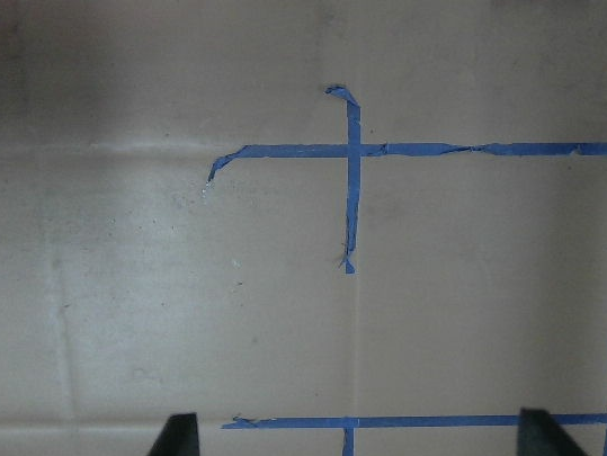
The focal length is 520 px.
Looking at this photo, what's the depth of the surface at x=581, y=418?
(A) 29.8 cm
(B) 46.4 cm
B

Give me the depth of the surface at x=525, y=389.
(A) 65.0 cm
(B) 32.3 cm
(C) 45.8 cm
(D) 92.2 cm
C

Estimate the camera's range to the surface at x=419, y=417.
(A) 128.6 cm
(B) 91.6 cm
(C) 46.4 cm
(D) 65.2 cm
C

What is the depth value of the surface at x=501, y=310?
(A) 20.6 cm
(B) 9.6 cm
(C) 44.3 cm
C

the depth at the surface at x=177, y=215?
(A) 42.9 cm
(B) 28.7 cm
(C) 64.0 cm
(D) 95.6 cm
A

